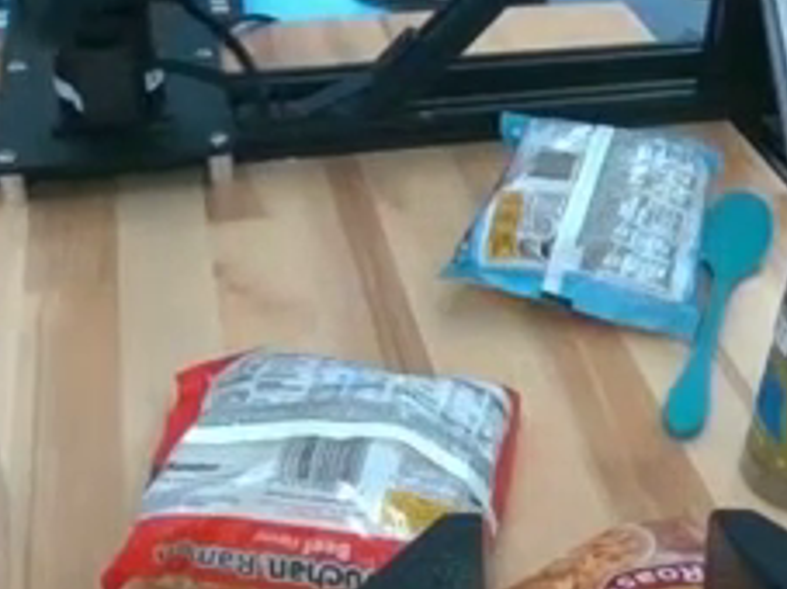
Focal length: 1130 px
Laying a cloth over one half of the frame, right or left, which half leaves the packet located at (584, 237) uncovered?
left
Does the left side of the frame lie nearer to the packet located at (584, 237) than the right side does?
no
